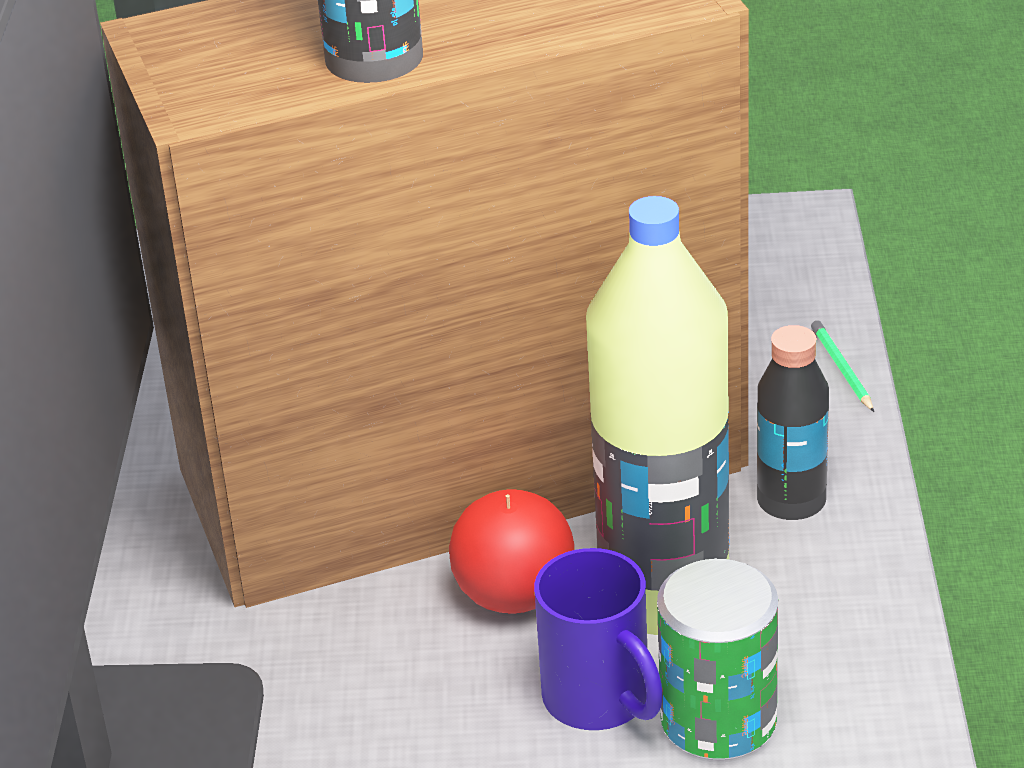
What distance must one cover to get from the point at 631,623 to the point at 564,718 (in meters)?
0.09

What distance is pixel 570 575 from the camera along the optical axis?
1.63 metres

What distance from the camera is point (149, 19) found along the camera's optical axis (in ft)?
5.35

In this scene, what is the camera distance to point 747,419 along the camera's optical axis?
1.80 m

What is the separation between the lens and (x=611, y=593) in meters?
1.64

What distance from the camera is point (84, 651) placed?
5.098 ft

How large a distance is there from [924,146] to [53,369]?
221.1 cm

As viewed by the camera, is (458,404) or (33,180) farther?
(458,404)

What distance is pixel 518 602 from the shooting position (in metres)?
1.68

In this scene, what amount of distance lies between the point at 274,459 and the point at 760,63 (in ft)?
6.99

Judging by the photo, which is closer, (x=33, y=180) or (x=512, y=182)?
(x=33, y=180)

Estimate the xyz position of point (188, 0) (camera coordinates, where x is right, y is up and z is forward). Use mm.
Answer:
(-440, 521, 3463)

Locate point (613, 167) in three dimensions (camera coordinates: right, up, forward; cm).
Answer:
(6.5, 13.8, 162.7)

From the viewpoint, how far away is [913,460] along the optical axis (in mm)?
2960

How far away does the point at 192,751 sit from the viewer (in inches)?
63.77

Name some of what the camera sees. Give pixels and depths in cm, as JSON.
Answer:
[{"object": "mug", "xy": [595, 654], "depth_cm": 158.7}]

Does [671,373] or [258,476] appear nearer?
[671,373]

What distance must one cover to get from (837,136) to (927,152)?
0.13m
